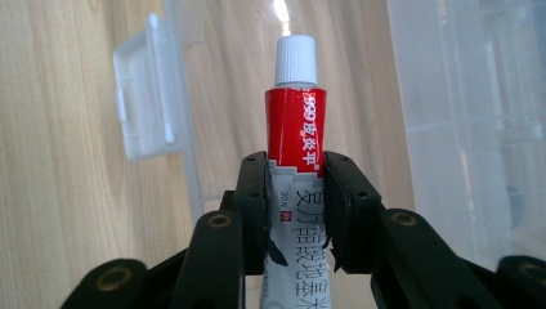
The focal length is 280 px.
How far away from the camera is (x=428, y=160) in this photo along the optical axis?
28.7 cm

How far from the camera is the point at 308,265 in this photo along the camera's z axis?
87 mm

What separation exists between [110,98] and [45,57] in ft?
0.169

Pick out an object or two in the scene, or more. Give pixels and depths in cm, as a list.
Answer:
- tube (294, 160): 8.6 cm

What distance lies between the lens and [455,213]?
29.4 cm

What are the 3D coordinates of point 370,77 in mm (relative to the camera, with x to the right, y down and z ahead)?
(96, -75, 273)

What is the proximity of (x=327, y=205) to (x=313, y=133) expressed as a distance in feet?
0.074

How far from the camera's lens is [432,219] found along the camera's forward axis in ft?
0.941

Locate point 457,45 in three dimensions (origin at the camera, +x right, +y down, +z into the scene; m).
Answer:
(0.201, -0.118, 0.301)

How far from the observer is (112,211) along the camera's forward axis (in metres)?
0.212

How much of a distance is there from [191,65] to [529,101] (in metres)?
0.376

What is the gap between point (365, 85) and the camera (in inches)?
10.68

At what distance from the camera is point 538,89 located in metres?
0.325

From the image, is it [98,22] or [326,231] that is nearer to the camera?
[326,231]

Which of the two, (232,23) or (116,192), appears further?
(232,23)

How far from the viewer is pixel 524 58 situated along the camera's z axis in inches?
12.68

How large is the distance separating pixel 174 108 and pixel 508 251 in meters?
0.384

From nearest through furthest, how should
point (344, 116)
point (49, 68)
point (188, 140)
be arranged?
1. point (188, 140)
2. point (49, 68)
3. point (344, 116)
